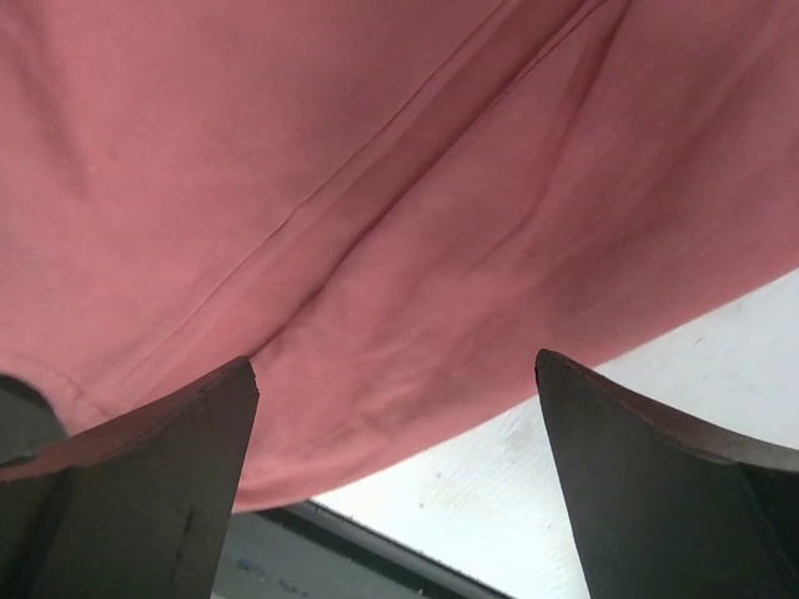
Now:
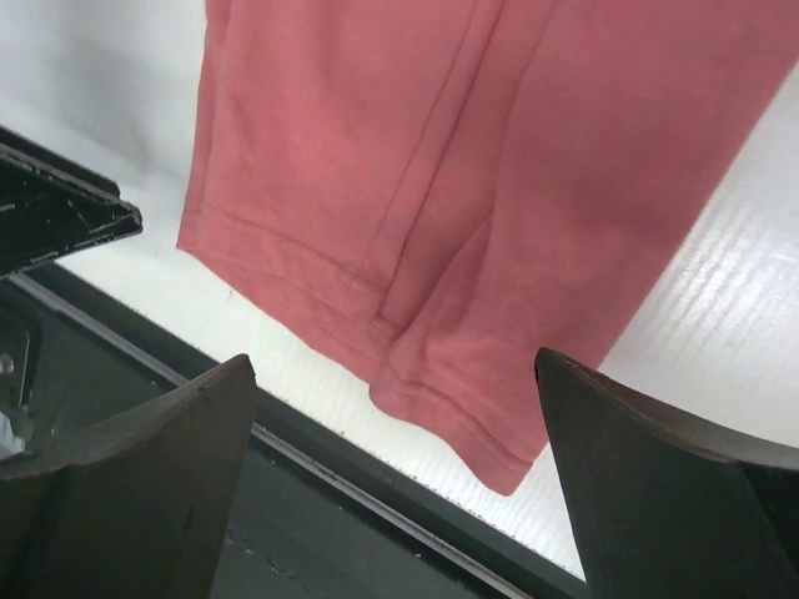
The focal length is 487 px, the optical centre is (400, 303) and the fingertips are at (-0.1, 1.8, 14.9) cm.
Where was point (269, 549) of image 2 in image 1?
[281, 578]
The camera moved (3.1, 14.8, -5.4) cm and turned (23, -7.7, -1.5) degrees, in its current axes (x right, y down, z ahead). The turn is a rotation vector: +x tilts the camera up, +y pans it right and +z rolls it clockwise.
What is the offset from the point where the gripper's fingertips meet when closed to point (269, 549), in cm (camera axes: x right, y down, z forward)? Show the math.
In image 1: (281, 578)
Lens distortion: small
Corrected for the turn = (281, 578) rotated by (-23, 7.7, 1.5) degrees = (302, 914)
Shift in y = 914 - 549 = 365 px
Pixels from centre = 914 - 303 = 611 px
Depth = (focal length × move down - pixels from centre × move ahead) / shift = (487 × 14.8 - 611 × (-5.4)) / 365 = (7207.6 - (-3299.4)) / 365 = 10507 / 365 = 28.8 cm
Right of the camera ≈ -7.9 cm
Down from the camera ≈ 14.8 cm
Offset = (right, down, depth) - fingertips = (-7.9, 14.8, 28.8) - (-0.1, 1.8, 14.9) = (-7.8, 13.0, 13.9) cm
Is that point where the fingertips would close? no
